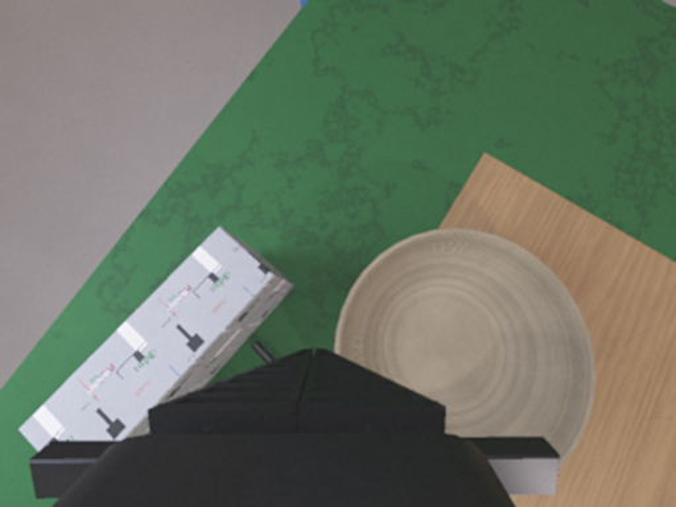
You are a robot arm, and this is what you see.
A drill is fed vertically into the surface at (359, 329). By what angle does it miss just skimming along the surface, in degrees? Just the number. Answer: 44
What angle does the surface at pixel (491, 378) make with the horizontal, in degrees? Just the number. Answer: 4
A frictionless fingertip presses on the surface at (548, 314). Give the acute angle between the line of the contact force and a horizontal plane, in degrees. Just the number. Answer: 38
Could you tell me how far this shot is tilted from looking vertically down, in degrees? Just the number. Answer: 10
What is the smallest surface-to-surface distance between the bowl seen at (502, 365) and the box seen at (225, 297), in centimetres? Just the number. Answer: 4.1
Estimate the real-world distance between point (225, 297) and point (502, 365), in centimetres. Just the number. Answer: 20.3
